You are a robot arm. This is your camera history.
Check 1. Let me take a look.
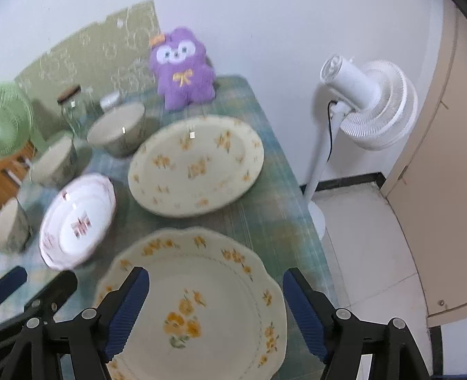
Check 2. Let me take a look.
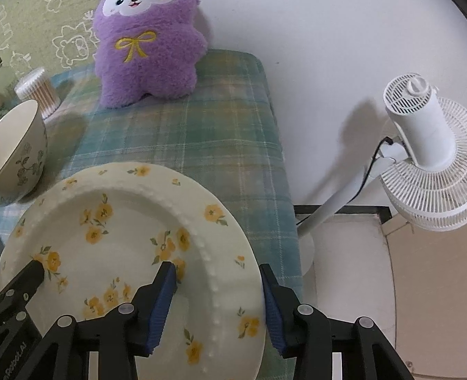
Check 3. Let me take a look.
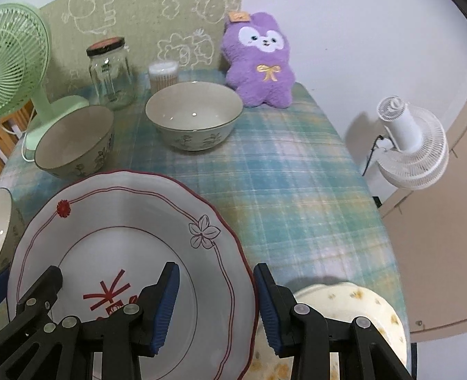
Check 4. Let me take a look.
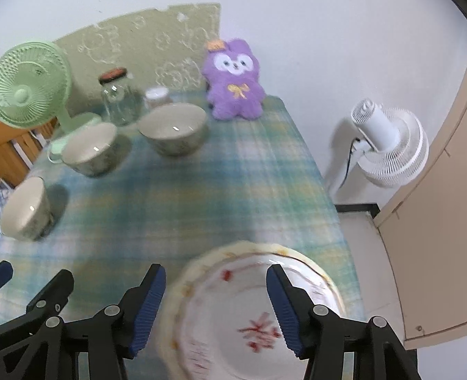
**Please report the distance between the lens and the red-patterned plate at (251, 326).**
7.8 inches

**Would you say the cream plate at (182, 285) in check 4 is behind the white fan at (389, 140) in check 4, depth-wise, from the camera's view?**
No

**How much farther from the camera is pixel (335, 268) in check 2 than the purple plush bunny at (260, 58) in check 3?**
20.4 inches

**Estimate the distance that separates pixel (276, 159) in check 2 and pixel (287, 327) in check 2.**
5.7 inches

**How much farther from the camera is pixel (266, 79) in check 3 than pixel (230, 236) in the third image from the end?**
9.3 inches

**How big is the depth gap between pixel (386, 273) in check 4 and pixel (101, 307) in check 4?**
30.2 inches

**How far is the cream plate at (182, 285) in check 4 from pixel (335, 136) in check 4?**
30.7 inches

